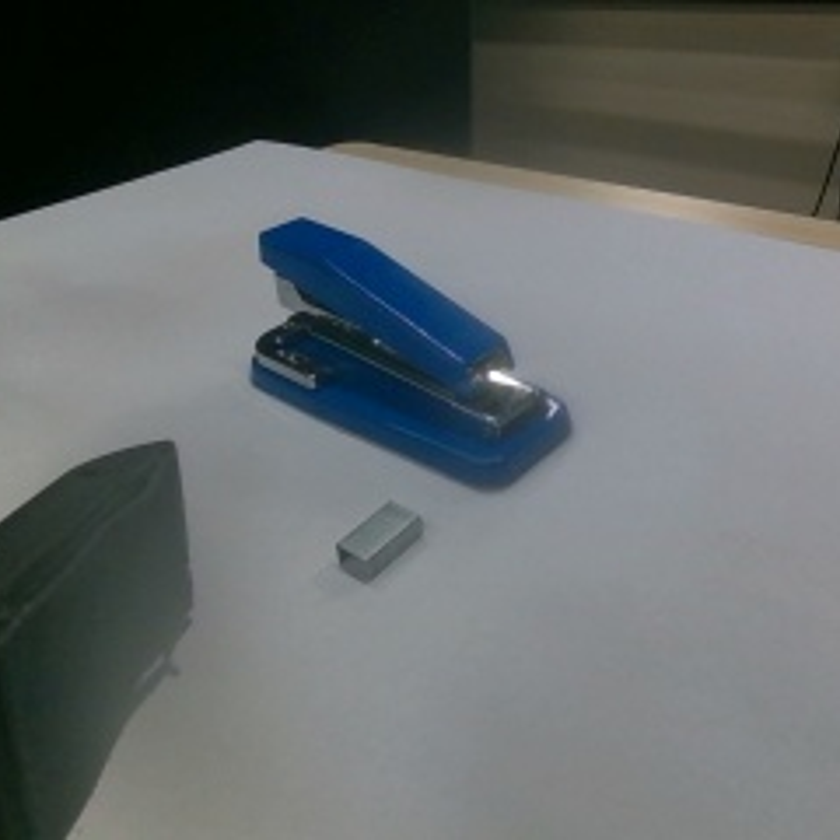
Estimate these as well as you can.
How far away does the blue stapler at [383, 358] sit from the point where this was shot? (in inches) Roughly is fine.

In camera coordinates, the blue stapler at [383, 358] has a depth of 11 inches.

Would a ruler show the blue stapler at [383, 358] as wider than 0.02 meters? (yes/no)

Yes.

